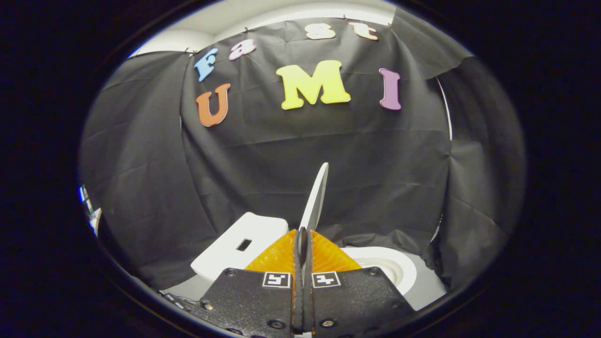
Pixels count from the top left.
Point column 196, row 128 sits 92.2 centimetres from the camera.
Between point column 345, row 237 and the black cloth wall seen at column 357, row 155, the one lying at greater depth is point column 345, row 237.
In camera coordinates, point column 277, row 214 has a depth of 111.7 centimetres.
